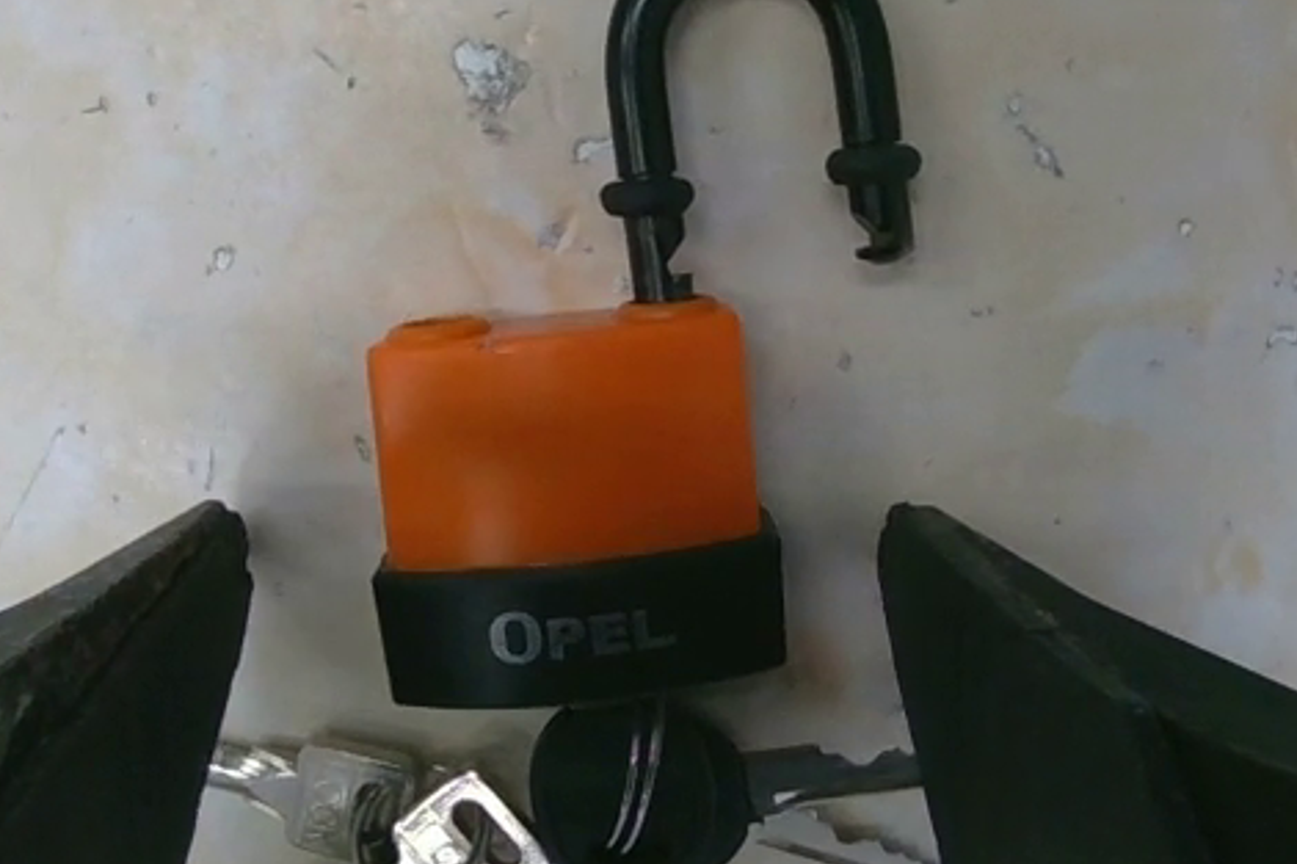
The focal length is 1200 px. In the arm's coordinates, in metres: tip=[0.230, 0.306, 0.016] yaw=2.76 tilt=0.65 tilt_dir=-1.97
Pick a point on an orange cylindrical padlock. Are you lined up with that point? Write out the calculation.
Orange cylindrical padlock: at (580, 564)
Going straight down, the gripper lands at: (570, 531)
Gap right in the picture ≈ 0.001 m
Gap up in the picture ≈ 0.004 m
Picture right, in the arm's axes = (cos(yaw), sin(yaw)) = (cos(2.76), sin(2.76)) = (-0.928, 0.372)
Picture up, in the arm's axes = (-sin(yaw), cos(yaw)) = (-0.372, -0.928)
Move = gap right * picture right + gap up * picture up = 0.001 * (-0.928, 0.372) + 0.004 * (-0.372, -0.928) = (-0.002, -0.003) m
Goal = tip + move = (0.230, 0.306) + (-0.002, -0.003) = (0.228, 0.303) m
Distance to move = sqrt((-0.002)^2 + (-0.003)^2) = 0.004 m
Lined up (within 0.02 m)? 0.004 < 0.02, so yes
